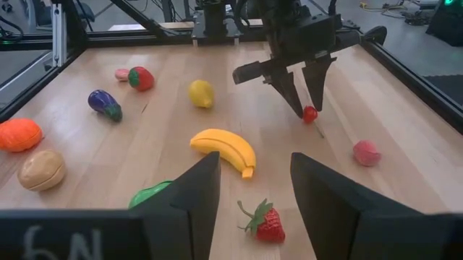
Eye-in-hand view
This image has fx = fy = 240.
When the pear at (200,91) is the comparison point, does the red strawberry at (265,227) sit farther from the camera or closer to it?
Closer.
is the robot's gripper to the right of the red strawberry at (265,227)?
No.
Should the gripper be moved down or up in the picture so that it moves away from the red strawberry at (265,227)?
Up.
Is the banana at (219,140) beyond a 0.4 meters straight-line reach from the fingertips of the gripper?
No.
To get to the banana at (219,140), does the pear at (200,91) need to travel up or down in the frame?
Down.
hand right of the pear at (200,91)?
Yes.
